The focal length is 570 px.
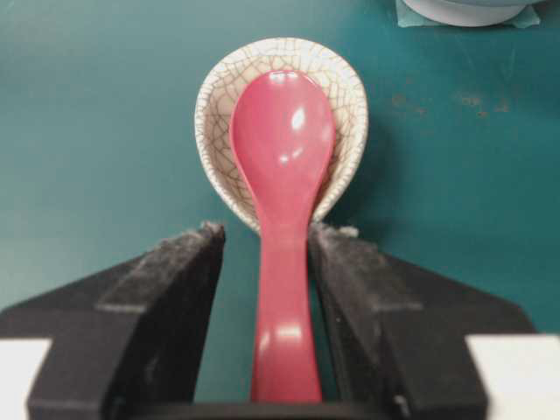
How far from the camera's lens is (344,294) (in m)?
0.122

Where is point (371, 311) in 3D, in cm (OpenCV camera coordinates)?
(1.7, 1.7, 10.3)

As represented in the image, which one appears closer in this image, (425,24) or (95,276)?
(95,276)

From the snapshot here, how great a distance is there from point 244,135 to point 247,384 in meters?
0.088

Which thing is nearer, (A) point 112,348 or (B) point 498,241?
(A) point 112,348

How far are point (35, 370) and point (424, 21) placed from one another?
0.805ft

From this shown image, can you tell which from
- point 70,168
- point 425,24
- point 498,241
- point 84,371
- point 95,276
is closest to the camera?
point 84,371

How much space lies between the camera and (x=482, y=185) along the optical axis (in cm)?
21.8

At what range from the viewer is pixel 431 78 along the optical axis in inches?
9.88

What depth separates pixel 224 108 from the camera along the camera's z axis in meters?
0.221

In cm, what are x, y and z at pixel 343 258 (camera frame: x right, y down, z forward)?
(1.5, 0.9, 12.4)

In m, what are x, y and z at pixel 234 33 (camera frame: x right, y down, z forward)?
(-0.021, -0.089, 0.275)

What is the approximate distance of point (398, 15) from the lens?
272 millimetres

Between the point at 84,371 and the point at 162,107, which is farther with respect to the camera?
the point at 162,107

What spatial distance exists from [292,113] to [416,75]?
0.237 feet

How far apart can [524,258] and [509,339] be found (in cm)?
12.7

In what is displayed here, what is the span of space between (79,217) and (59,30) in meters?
0.118

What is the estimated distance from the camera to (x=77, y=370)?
0.075m

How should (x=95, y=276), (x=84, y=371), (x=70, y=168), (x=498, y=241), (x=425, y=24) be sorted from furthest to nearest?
(x=425, y=24) → (x=70, y=168) → (x=498, y=241) → (x=95, y=276) → (x=84, y=371)

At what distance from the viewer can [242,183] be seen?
20.2 centimetres

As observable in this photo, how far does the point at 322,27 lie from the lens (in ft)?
0.898

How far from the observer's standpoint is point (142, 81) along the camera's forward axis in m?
0.260

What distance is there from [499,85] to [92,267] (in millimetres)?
185
